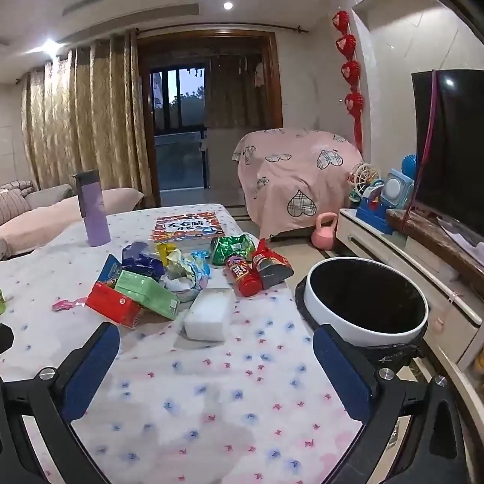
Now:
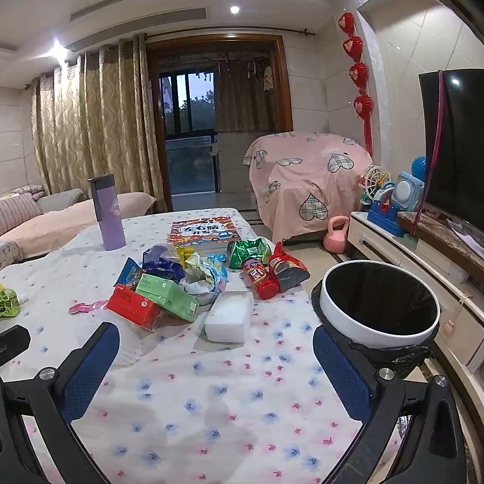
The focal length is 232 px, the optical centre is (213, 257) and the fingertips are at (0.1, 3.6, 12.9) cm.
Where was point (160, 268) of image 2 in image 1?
[139, 264]
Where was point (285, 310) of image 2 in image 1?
[268, 308]
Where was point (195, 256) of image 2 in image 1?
[176, 253]
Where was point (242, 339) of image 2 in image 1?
[222, 337]
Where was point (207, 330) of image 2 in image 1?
[186, 328]
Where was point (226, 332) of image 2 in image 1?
[205, 330]
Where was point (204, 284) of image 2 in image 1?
[185, 280]
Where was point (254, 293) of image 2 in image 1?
[236, 290]
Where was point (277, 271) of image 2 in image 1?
[260, 267]
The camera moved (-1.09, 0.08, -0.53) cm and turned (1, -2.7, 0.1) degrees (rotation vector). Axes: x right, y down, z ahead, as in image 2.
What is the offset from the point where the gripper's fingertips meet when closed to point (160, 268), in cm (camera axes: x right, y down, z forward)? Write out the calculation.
Same point in image 1: (139, 264)
Lens distortion: small
With the camera's turn undone = (139, 264) rotated by (-1, 2.7, -0.1) degrees = (151, 268)
Parallax in x = 151 - 160 = -9 px, too small to triangulate
Estimated depth: about 28.8 cm
Right of the camera: about -6.8 cm
Down from the camera: about 1.4 cm
From the fingertips = (right, down, depth) - fingertips = (-6.8, 1.4, 28.8) - (0.1, 3.6, 12.9) = (-6.9, -2.2, 15.9) cm
Between the fingers? no
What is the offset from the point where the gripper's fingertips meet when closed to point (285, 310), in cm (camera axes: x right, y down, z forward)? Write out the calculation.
Same point in image 1: (268, 308)
Lens distortion: small
With the camera's turn undone = (268, 308) rotated by (-1, 2.7, -0.1) degrees = (280, 313)
Parallax in x = 280 - 285 = -5 px, too small to triangulate
Estimated depth: about 30.8 cm
Right of the camera: about 10.1 cm
Down from the camera: about 7.4 cm
From the fingertips = (right, down, depth) - fingertips = (10.1, 7.4, 30.8) - (0.1, 3.6, 12.9) = (10.0, 3.8, 17.9) cm
Between the fingers? no
